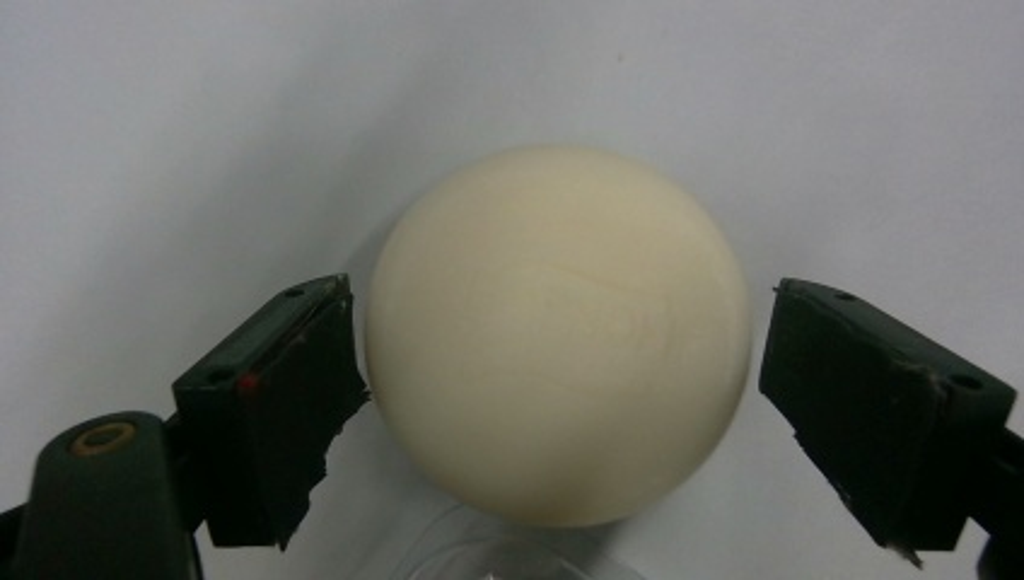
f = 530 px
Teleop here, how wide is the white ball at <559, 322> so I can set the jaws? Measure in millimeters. Approximately 55 mm.
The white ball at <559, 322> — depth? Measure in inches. Around 3.2 in.
